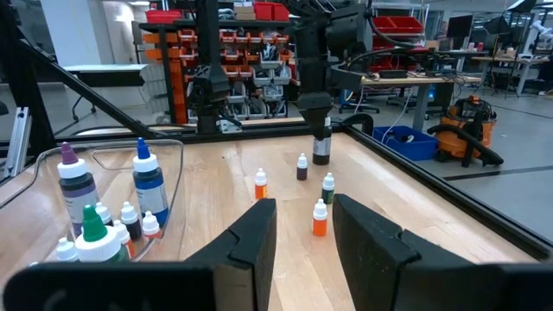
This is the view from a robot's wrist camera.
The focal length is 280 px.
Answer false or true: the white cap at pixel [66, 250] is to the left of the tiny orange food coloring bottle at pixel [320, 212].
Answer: true
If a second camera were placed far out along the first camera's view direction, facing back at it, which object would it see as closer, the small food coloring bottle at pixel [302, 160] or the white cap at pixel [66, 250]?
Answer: the small food coloring bottle
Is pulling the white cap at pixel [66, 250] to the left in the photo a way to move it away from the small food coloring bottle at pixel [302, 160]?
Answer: yes
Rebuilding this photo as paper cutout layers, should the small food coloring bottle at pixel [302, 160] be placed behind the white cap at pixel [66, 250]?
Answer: yes
